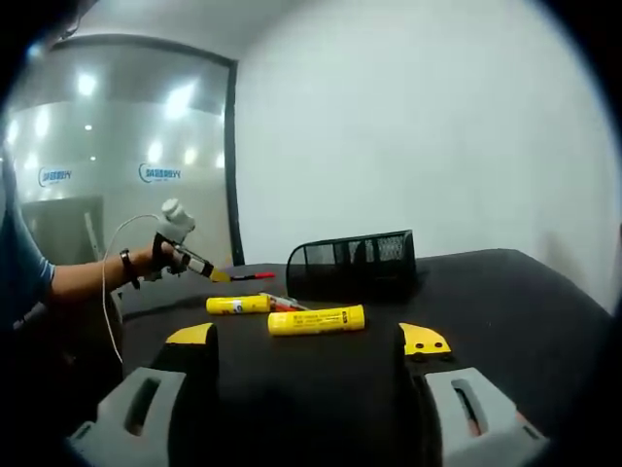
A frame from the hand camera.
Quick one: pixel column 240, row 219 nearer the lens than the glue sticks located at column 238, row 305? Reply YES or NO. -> NO
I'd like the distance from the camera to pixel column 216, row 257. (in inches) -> 40.8 in
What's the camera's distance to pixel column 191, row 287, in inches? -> 21.6 in
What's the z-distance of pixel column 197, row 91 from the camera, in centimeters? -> 94.8 cm
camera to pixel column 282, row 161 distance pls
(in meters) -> 0.882 m
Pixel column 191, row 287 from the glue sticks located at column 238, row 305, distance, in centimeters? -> 35.0 cm
